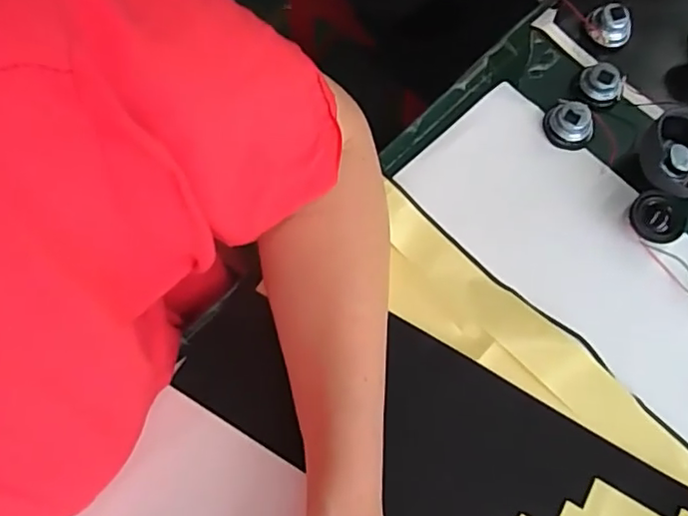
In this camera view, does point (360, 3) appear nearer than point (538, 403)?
No

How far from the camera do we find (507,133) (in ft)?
1.361

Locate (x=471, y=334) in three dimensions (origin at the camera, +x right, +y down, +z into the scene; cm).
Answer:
(8.2, 4.9, 36.6)

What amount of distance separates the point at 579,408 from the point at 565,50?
0.267 metres

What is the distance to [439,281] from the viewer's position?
0.382m

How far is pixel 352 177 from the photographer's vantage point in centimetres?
33.6

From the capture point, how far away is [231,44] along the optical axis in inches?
9.11

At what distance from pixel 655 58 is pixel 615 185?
116 millimetres

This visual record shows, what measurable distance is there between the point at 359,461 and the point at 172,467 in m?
0.124

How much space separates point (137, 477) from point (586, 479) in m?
0.264

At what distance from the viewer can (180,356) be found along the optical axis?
0.378 meters

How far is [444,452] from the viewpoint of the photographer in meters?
0.352

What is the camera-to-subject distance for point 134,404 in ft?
0.885

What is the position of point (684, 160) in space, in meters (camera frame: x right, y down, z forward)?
(0.234, -0.067, 0.381)

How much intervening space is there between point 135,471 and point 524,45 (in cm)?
39.9

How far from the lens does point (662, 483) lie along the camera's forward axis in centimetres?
33.1

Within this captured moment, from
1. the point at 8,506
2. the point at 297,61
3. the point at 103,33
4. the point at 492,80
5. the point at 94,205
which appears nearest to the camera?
the point at 103,33

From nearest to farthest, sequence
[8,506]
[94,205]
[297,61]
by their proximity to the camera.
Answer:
[94,205], [8,506], [297,61]

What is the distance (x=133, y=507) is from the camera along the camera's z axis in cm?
35.2

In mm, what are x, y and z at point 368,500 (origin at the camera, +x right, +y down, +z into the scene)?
(13, 121, 292)

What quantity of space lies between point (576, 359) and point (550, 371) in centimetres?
1.9

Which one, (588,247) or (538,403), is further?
(588,247)

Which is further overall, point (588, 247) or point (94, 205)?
point (588, 247)
